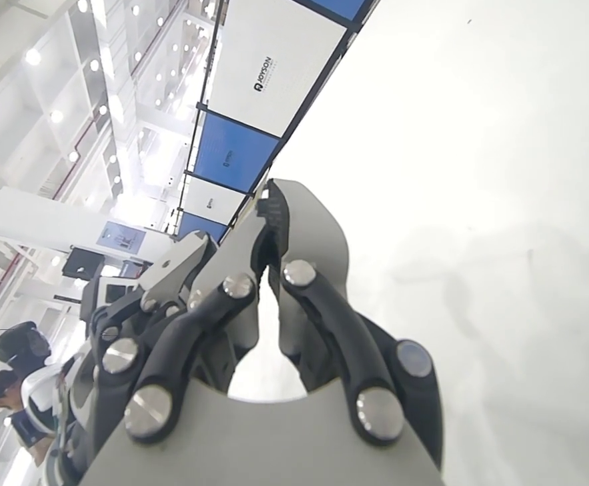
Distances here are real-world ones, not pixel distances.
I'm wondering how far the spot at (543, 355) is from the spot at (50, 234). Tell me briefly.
Straight line: 5.39 m.
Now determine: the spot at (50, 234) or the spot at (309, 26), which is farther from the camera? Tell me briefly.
the spot at (50, 234)
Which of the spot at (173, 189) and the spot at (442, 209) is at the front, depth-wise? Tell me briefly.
The spot at (442, 209), it seems.
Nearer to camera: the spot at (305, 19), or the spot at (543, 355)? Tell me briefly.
Should be the spot at (543, 355).
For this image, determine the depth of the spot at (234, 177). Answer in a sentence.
I'd estimate 3.71 m.
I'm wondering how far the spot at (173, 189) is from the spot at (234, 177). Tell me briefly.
3.26 m or so.
